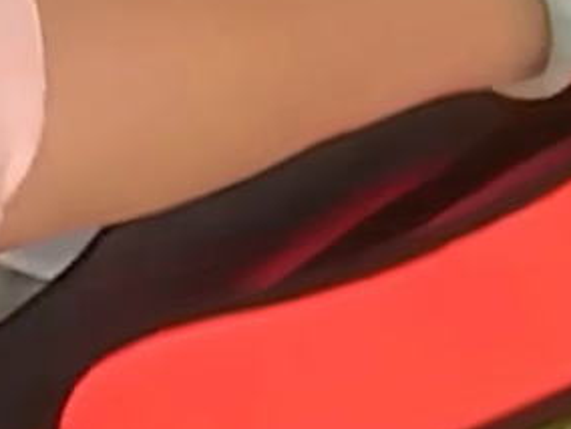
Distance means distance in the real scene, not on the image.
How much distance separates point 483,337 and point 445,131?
0.366ft

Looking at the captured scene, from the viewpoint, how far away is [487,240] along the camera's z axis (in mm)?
462

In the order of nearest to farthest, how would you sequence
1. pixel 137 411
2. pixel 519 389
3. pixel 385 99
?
pixel 385 99
pixel 519 389
pixel 137 411

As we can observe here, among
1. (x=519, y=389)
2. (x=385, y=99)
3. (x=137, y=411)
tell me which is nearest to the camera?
(x=385, y=99)

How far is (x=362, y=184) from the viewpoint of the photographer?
21.93 inches

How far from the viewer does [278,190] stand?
0.56 m

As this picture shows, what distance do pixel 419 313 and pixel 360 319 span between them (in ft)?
0.07

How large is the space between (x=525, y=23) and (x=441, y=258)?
3.66 inches

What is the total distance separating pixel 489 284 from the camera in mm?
458

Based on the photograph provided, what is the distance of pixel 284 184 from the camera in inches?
22.13

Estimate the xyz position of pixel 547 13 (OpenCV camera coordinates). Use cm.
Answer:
(8.1, -6.2, 41.8)

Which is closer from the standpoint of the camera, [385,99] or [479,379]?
[385,99]

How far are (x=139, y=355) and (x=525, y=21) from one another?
0.616 ft

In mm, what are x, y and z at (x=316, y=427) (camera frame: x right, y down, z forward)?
(11, 72, 466)

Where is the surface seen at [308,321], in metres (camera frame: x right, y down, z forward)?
(0.008, 0.037, 0.477)

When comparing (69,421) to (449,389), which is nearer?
(449,389)

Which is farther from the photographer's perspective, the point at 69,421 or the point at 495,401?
the point at 69,421

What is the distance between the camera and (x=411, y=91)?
403 millimetres

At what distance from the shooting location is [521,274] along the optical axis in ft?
1.49

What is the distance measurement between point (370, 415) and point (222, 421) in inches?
2.15

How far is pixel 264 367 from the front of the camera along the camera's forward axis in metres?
0.48

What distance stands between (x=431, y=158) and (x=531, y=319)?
0.377 ft

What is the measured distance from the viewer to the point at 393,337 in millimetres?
465
